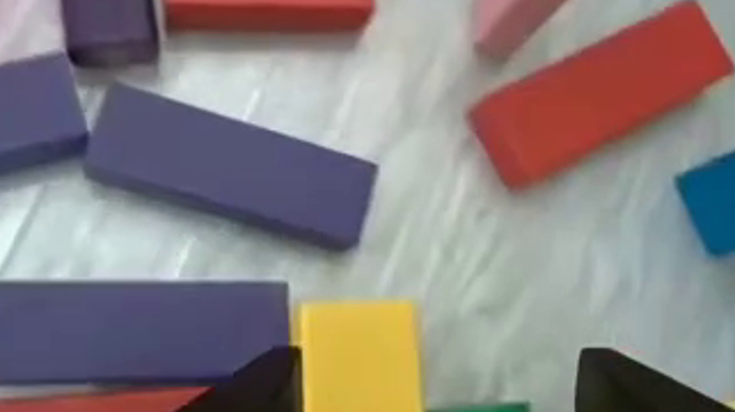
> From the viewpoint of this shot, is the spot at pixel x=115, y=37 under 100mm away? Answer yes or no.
no
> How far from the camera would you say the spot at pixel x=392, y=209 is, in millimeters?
around 223mm
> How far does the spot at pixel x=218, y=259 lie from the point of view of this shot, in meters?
around 0.204m
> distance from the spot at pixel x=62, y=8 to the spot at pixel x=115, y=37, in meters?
around 0.017m
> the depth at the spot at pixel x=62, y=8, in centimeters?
around 19.9cm
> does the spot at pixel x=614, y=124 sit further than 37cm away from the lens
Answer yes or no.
no
